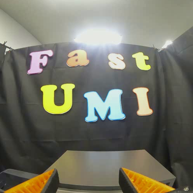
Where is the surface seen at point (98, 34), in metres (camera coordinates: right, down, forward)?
(0.056, -1.341, 2.093)

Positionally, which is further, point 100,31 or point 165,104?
point 100,31

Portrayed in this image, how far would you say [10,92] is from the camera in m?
0.89

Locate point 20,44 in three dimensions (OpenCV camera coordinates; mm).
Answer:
(-1256, -1099, 1732)

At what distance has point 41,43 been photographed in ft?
7.60

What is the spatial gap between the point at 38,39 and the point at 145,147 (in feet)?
9.10

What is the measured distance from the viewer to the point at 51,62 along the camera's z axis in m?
1.08

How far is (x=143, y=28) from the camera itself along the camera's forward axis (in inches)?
70.92

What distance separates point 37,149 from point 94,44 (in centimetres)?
119.3

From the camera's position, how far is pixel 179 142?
807mm

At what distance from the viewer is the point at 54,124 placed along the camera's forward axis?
90.7cm

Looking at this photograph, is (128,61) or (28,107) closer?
(28,107)

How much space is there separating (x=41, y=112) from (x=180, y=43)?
1510mm

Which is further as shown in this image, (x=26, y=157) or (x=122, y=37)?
(x=122, y=37)

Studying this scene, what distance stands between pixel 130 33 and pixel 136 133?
1.98m

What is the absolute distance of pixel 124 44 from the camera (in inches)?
48.26

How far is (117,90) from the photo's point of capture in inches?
40.58
